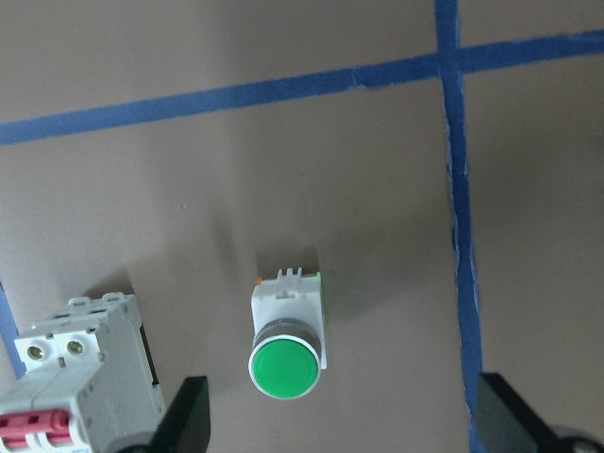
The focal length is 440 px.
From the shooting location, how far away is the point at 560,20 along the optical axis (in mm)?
182

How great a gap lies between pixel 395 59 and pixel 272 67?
0.05 meters

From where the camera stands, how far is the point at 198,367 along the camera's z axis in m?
0.22

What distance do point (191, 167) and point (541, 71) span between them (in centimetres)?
15.9

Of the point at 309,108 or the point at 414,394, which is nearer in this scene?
the point at 309,108

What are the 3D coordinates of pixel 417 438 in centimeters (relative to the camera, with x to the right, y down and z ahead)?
(5.9, 11.6, 23.5)

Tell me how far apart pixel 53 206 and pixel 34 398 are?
9.0cm

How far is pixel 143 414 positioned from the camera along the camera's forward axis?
0.673ft

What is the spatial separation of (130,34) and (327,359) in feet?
0.58

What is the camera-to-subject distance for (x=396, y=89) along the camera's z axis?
0.19 meters

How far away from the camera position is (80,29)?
0.18 m

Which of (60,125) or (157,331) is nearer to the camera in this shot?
(60,125)

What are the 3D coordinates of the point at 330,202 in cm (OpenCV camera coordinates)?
(1.1, -1.0, 20.2)

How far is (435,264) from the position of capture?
0.687 ft

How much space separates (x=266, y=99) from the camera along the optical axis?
191mm

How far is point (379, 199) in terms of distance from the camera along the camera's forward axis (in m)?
0.20

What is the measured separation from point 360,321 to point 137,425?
113mm

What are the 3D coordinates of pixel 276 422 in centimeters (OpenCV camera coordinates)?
(-1.7, 10.6, 23.3)

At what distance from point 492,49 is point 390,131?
0.05m

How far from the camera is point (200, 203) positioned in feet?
0.67
